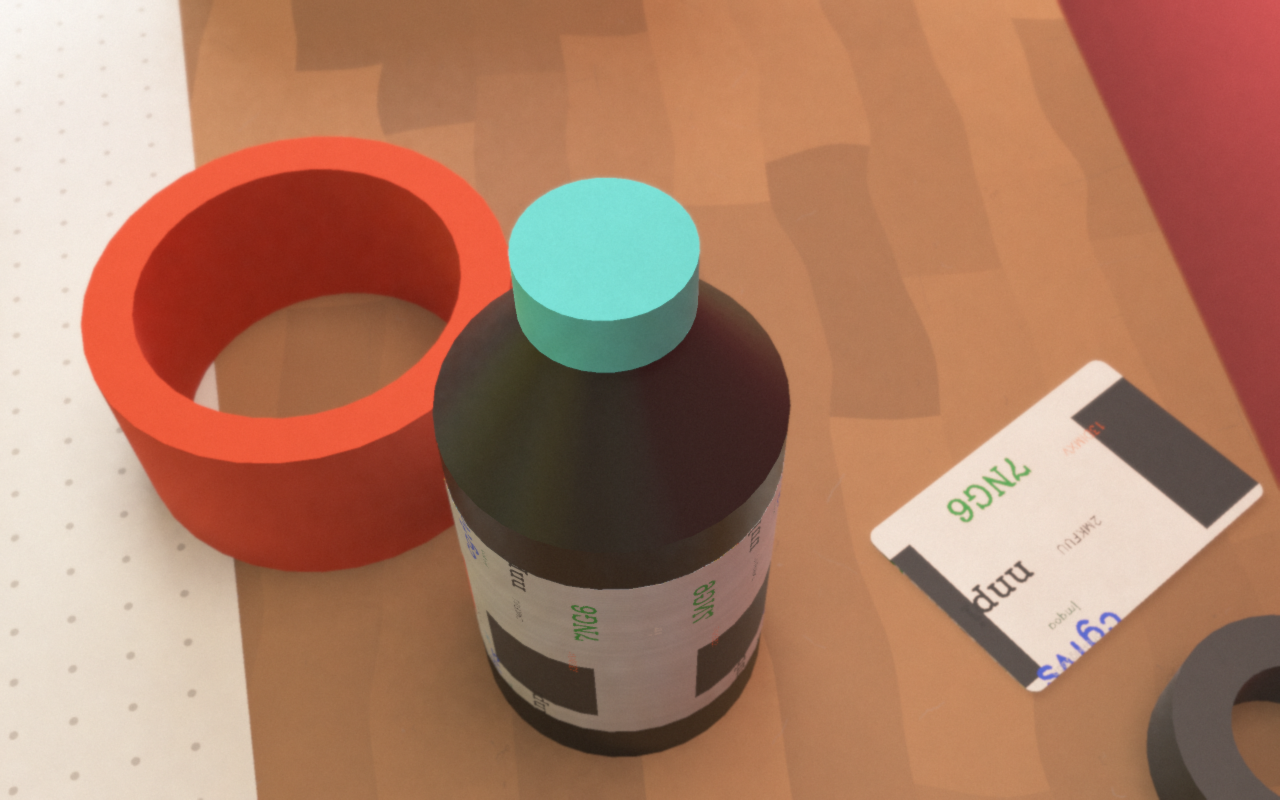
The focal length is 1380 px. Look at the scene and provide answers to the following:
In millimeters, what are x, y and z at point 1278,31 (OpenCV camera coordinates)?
(232, -134, 501)

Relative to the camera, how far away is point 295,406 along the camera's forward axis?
361mm

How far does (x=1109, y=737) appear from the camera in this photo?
0.31 m

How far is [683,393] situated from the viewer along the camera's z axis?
0.740ft

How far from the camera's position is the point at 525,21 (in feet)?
1.48

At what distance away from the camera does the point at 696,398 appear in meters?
0.23

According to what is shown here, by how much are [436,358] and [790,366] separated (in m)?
0.10

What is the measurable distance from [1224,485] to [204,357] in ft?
0.86

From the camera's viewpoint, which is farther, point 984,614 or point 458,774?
point 984,614

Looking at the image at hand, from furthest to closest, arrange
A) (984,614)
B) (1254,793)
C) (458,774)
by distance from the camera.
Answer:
1. (984,614)
2. (458,774)
3. (1254,793)

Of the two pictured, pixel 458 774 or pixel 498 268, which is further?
pixel 498 268

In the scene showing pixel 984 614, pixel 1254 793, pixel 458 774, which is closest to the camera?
pixel 1254 793

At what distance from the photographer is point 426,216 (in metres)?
0.34

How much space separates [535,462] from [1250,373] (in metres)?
0.41

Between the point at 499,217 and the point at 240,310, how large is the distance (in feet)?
0.26

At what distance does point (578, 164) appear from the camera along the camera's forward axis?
412 mm

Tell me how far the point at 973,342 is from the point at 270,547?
189 mm

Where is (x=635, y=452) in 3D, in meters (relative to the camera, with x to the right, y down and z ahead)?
(-0.001, 0.009, 0.225)

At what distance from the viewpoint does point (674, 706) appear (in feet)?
0.94

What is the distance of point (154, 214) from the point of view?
13.20 inches

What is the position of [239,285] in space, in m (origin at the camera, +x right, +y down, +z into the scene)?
(-0.106, -0.030, 0.364)

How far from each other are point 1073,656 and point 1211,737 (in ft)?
0.12
